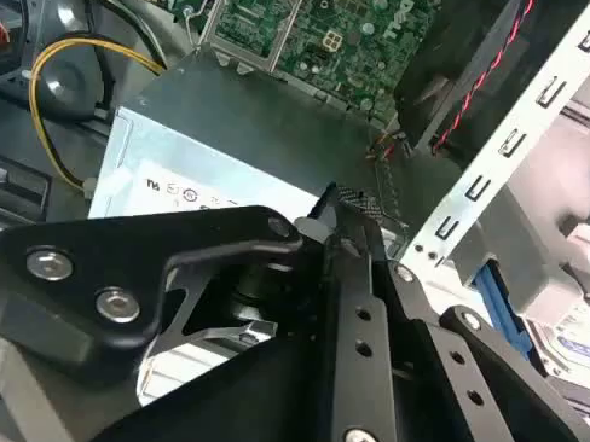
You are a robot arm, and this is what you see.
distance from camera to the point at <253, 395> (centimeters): 7.3
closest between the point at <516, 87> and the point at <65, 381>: point at <65, 381>
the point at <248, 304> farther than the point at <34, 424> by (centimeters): 4.0
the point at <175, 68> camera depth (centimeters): 26.9
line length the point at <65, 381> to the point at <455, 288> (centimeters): 40.7
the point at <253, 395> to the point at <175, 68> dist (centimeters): 23.2
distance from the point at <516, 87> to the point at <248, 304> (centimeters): 13.5
